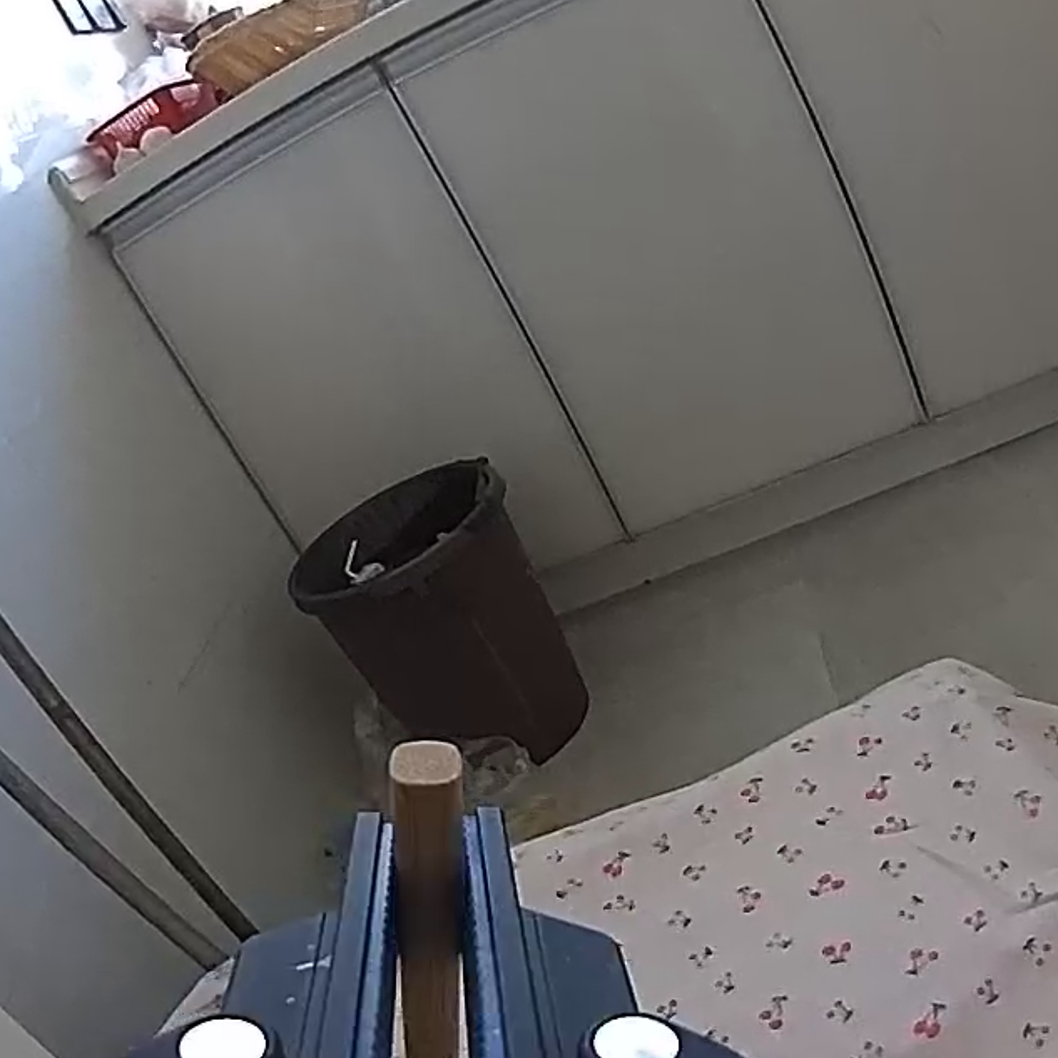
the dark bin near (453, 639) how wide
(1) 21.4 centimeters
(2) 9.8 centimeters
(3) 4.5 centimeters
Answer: 1
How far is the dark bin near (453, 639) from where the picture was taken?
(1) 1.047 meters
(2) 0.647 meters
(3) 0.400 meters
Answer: 1
